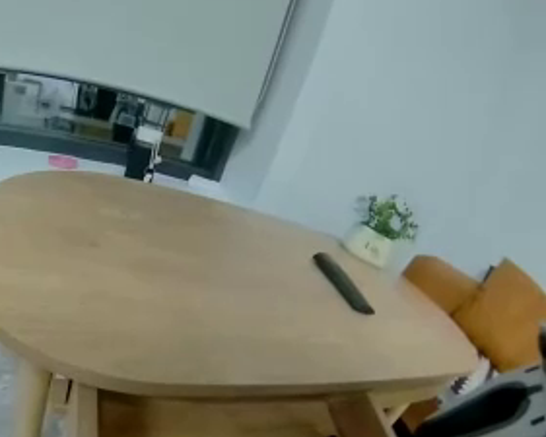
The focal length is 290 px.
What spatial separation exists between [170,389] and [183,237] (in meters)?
0.251

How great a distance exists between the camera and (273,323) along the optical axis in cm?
29.2

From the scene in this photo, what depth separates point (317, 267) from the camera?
542 millimetres

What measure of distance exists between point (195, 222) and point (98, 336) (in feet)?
1.044

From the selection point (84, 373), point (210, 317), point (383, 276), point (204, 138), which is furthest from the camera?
point (204, 138)

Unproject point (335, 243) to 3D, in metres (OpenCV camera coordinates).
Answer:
(0.160, 0.062, 0.804)

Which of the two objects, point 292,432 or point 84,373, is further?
point 292,432

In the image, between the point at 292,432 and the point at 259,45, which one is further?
the point at 259,45

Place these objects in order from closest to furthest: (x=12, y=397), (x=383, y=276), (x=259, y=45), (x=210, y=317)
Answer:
(x=210, y=317) → (x=12, y=397) → (x=383, y=276) → (x=259, y=45)

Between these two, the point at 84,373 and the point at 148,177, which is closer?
the point at 84,373

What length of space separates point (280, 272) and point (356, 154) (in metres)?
0.673

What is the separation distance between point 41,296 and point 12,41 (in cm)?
80.6

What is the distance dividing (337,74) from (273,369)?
2.742 ft

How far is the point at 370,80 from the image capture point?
0.916 metres

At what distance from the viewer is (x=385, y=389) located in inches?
12.40

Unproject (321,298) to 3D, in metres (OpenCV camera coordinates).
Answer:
(0.070, 0.107, 0.418)

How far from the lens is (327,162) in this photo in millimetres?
950

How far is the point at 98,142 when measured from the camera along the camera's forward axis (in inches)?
34.34

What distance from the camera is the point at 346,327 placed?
0.371 meters

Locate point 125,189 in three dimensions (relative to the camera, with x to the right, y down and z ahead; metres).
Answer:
(-0.252, -0.062, 0.482)

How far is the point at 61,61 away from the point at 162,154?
19.89 inches

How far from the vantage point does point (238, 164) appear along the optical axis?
1.002 metres

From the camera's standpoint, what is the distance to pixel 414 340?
1.504 feet
